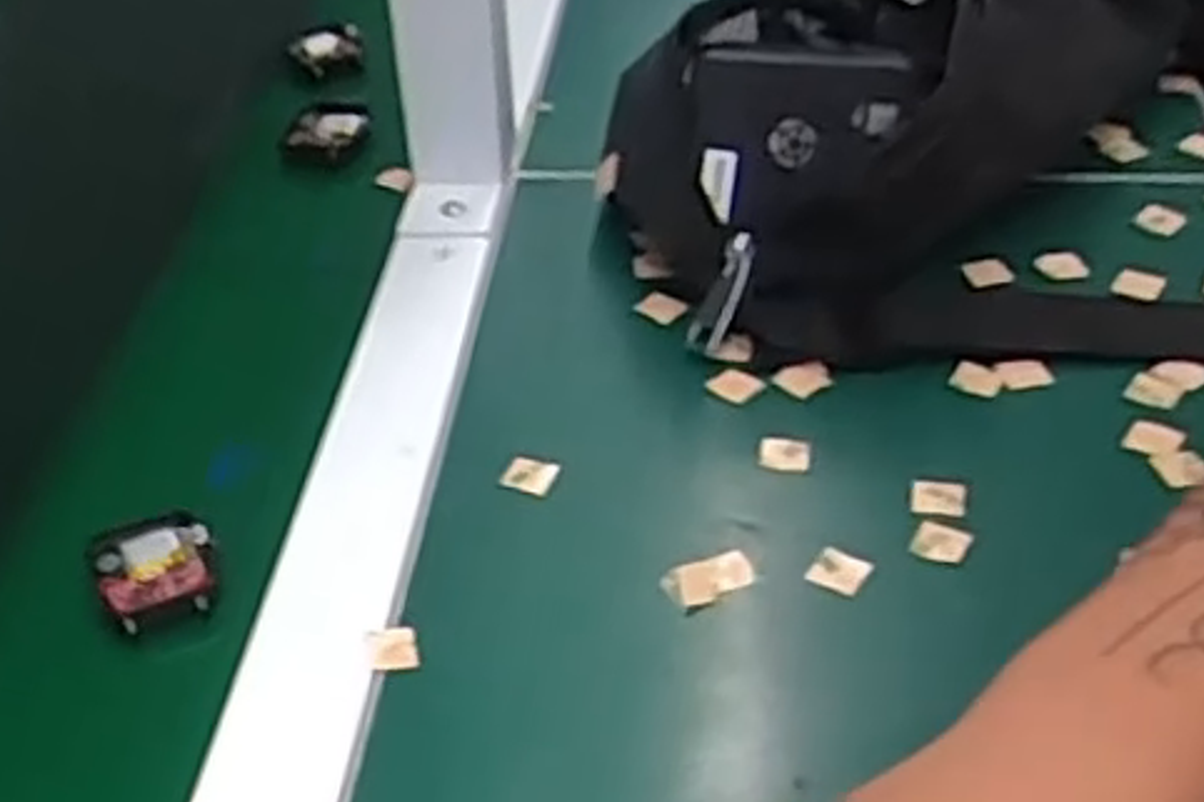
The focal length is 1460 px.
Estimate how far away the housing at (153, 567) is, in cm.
45.5
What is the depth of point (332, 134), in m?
0.672
